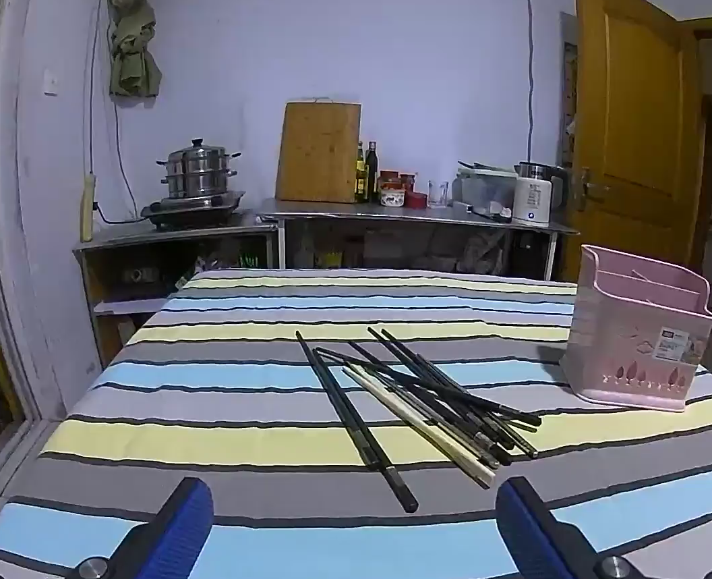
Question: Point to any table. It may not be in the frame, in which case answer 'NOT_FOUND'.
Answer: (294, 572)

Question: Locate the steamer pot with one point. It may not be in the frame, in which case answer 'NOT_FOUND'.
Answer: (196, 171)

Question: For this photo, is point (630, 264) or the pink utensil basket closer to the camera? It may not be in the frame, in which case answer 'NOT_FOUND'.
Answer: pink utensil basket

